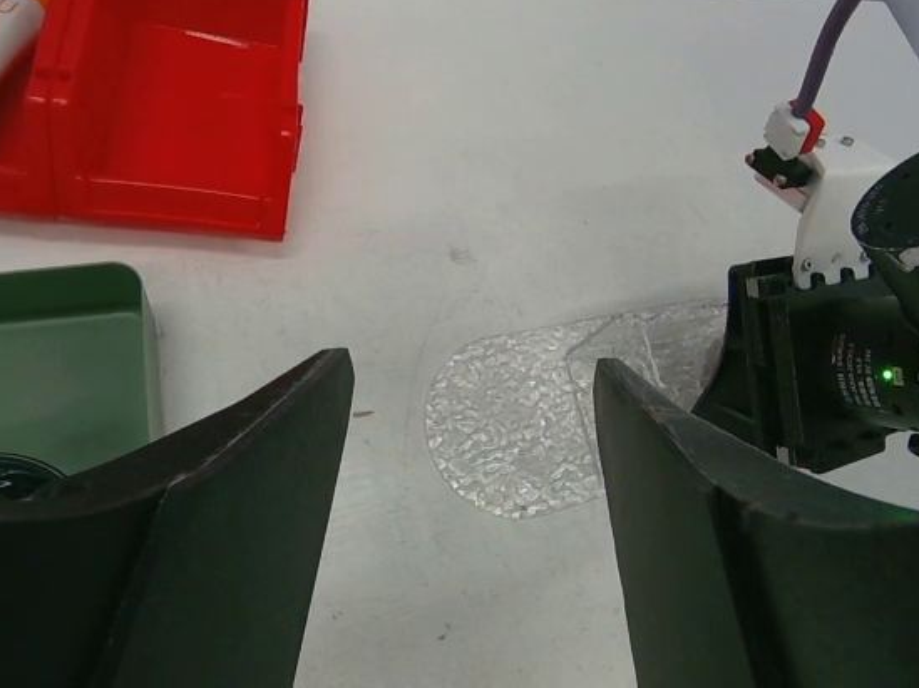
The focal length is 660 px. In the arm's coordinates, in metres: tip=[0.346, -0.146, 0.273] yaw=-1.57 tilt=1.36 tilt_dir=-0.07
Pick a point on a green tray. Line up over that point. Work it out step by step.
Green tray: at (57, 344)
Going straight down, the gripper lands at: (338, 518)
Offset right in the image ≈ -0.161 m
Offset up in the image ≈ 0.080 m
Image right, in the arm's axes = (cos(yaw), sin(yaw)) = (cos(-1.57), sin(-1.57)) = (0.001, -1.000)
Image up, in the arm's axes = (-sin(yaw), cos(yaw)) = (1.000, 0.001)
Move = offset right * image right + offset up * image up = -0.161 * (0.001, -1.000) + 0.080 * (1.000, 0.001) = (0.080, 0.161) m
New position = tip + move = (0.346, -0.146) + (0.080, 0.161) = (0.426, 0.015) m
Distance to move = sqrt(0.080^2 + 0.161^2) = 0.180 m
Lined up before moving (within 0.02 m)? 0.180 >= 0.02, so no
